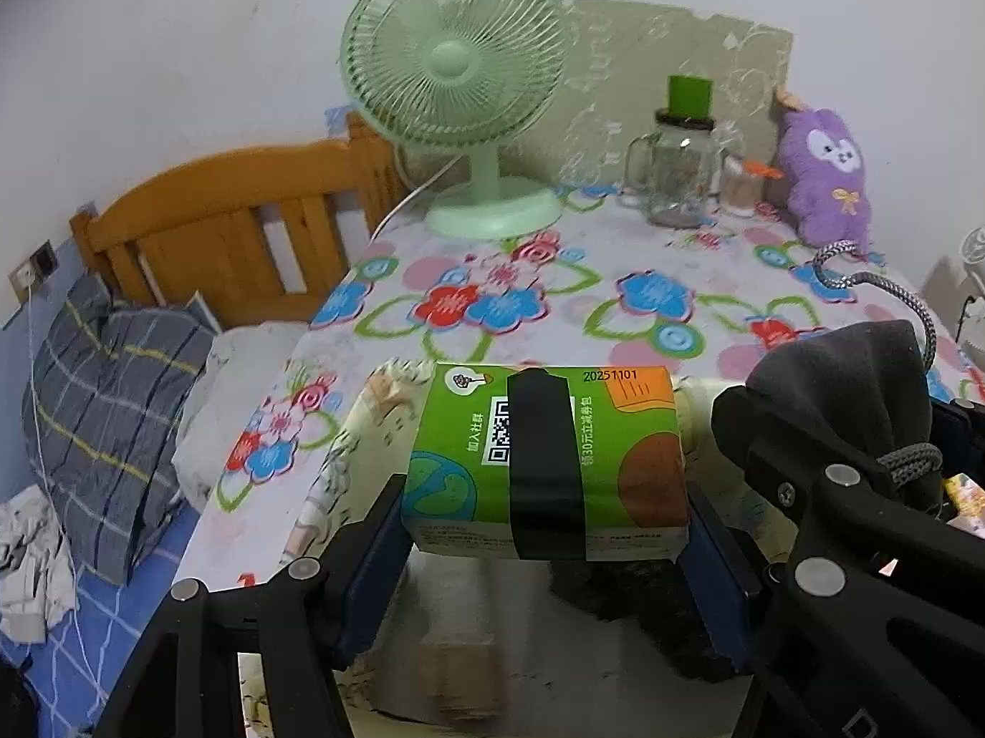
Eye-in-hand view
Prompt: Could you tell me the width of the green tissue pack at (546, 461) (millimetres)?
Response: 70 millimetres

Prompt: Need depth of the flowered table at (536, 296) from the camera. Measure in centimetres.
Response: 39.7 centimetres

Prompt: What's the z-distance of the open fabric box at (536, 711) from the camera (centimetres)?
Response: 15.2 centimetres

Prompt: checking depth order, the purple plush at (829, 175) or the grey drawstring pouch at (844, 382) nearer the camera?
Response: the grey drawstring pouch

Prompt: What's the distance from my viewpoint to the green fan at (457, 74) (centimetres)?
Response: 31.9 centimetres

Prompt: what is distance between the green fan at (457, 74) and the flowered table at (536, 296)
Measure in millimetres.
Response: 218 millimetres

